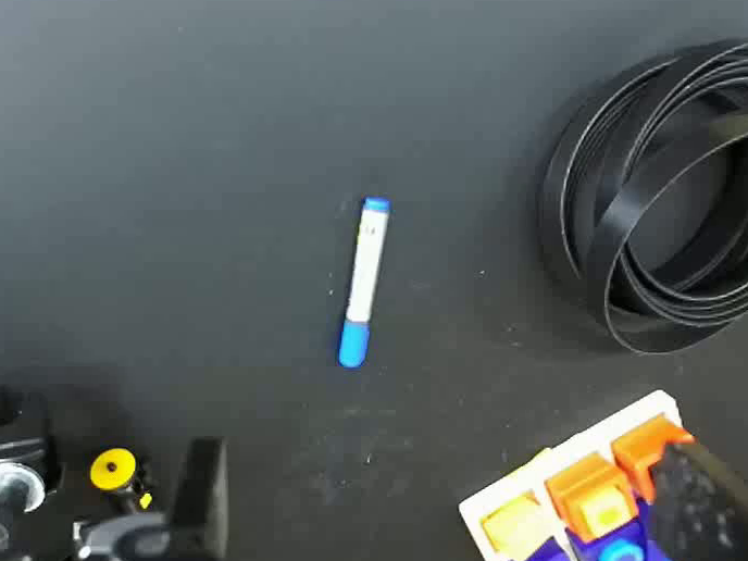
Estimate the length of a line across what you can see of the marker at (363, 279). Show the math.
Real size ≈ 13.1 cm
Endpoints: (349, 368), (377, 197)
Size in the image = √((377 - 349)² + (368 - 197)²) = 173 px
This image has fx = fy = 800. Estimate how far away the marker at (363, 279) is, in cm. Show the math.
Depth = focal length × real size / size in the image = 800 × 13.1 / 173 = 60.6 cm
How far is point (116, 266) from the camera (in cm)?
54.8
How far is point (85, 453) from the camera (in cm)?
60.8
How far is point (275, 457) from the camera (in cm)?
65.0
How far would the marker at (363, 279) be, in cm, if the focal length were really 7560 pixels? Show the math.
Depth = focal length × real size / size in the image = 7560 × 13.1 / 173 = 572.5 cm
